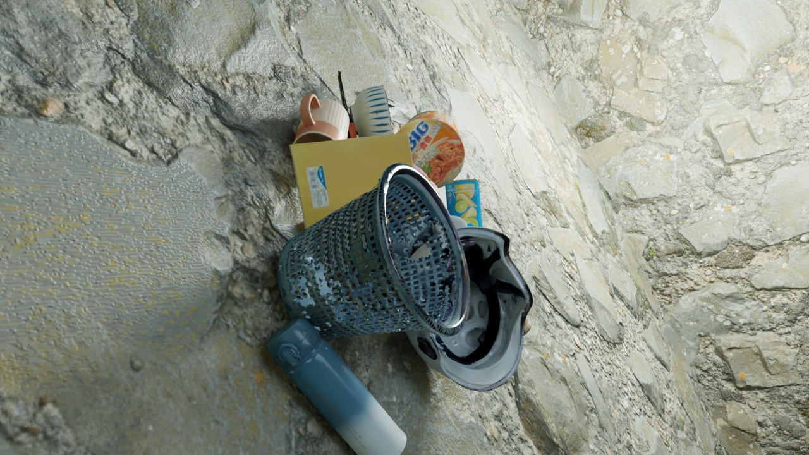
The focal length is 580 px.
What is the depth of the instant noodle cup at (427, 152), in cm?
119.9
